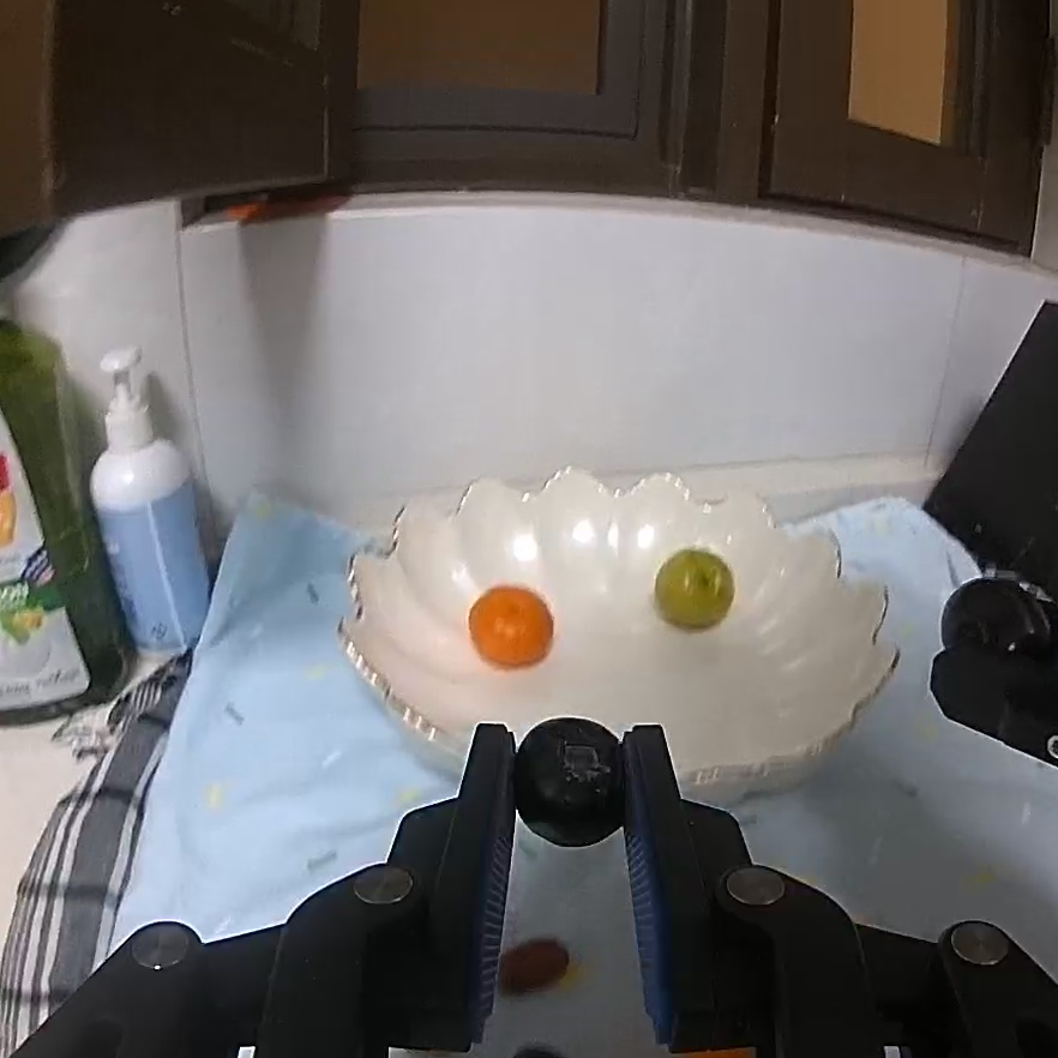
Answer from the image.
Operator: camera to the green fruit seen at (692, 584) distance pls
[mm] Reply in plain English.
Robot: Along the camera's viewing axis, the green fruit seen at (692, 584) is 427 mm out.
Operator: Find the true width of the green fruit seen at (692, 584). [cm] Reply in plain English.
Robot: The real width of the green fruit seen at (692, 584) is roughly 4.7 cm.
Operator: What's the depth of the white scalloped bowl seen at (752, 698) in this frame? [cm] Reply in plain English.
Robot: From the lens, the white scalloped bowl seen at (752, 698) is about 39.1 cm away.
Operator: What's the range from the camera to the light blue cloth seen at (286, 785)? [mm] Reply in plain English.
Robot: From the viewpoint of this photo, the light blue cloth seen at (286, 785) is 325 mm away.
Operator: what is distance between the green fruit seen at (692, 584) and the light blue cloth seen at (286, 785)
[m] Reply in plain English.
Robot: The direct distance between the green fruit seen at (692, 584) and the light blue cloth seen at (286, 785) works out to 0.250 m.
